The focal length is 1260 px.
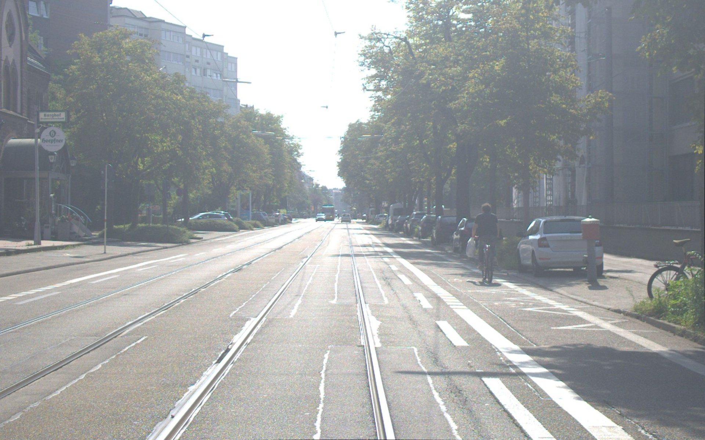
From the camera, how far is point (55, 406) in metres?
9.75

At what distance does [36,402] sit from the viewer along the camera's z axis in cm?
997

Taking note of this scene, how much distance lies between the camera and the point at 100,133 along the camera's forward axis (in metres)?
61.1

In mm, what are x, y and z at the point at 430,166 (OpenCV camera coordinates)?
(5049, -3105, 79557)

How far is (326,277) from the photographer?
28.0m

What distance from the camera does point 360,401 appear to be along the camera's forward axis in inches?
392

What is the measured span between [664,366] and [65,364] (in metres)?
6.03

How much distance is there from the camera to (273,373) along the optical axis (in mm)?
11793

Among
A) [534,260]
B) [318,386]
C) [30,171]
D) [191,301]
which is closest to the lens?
[318,386]

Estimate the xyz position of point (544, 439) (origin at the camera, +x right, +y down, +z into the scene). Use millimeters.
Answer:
(1296, 1481, 8383)

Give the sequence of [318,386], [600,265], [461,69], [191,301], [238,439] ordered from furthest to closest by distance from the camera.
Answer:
[461,69]
[600,265]
[191,301]
[318,386]
[238,439]

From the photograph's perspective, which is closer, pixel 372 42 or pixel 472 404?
pixel 472 404

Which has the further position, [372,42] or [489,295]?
[372,42]

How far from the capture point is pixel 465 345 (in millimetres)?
13842

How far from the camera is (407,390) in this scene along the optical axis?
10.7m

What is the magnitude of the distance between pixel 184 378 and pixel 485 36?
34.0 m

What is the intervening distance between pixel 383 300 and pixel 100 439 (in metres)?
13.0

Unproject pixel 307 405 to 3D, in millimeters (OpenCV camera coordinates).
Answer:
(-338, 1484, 9870)

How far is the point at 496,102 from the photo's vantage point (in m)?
37.5

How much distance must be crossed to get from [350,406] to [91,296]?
12.6 metres

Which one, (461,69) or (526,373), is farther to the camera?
(461,69)

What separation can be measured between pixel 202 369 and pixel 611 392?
381 cm

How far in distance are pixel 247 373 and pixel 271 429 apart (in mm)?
3022
